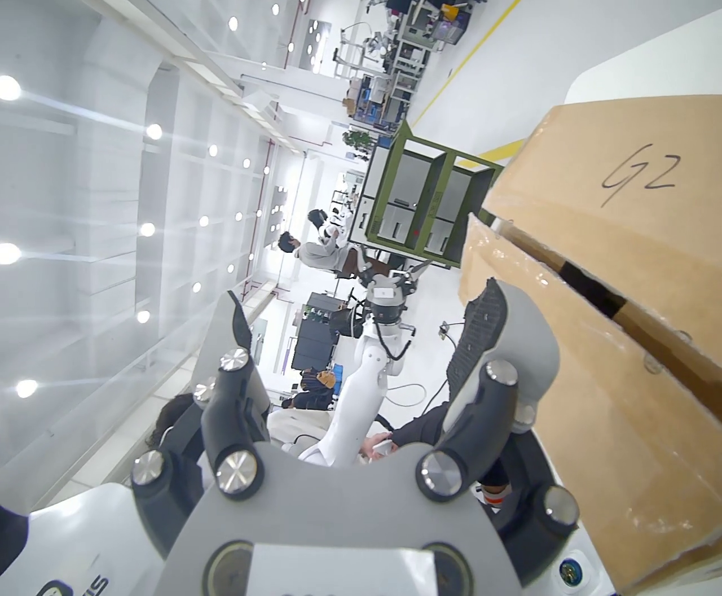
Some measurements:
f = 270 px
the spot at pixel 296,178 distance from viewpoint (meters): 5.795
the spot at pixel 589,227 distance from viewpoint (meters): 0.176
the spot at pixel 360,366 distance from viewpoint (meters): 0.580
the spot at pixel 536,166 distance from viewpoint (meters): 0.252
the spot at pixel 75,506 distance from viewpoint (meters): 0.303
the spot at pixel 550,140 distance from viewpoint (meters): 0.242
